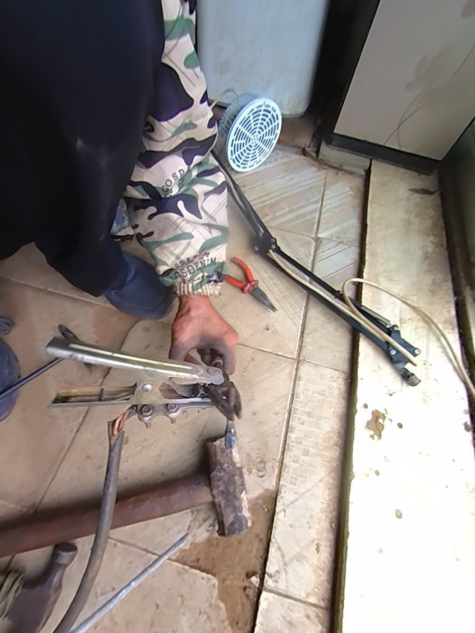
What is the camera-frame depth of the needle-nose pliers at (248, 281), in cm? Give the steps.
Edges: (226, 276), (277, 310)
True size across the line of sight ≈ 12.0 cm
Apparent size = √((277 - 226)² + (310 - 276)²) = 61 px
Focal length ≈ 250 px
Depth = focal length · true size / apparent size = 250 · 12.0 / 61 = 49.2 cm
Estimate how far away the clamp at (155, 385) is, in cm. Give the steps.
Edges: (49, 354), (234, 385)
True size across the line of sight ≈ 19.5 cm
Apparent size = √((234 - 49)² + (385 - 354)²) = 188 px
Depth = focal length · true size / apparent size = 250 · 19.5 / 188 = 25.9 cm
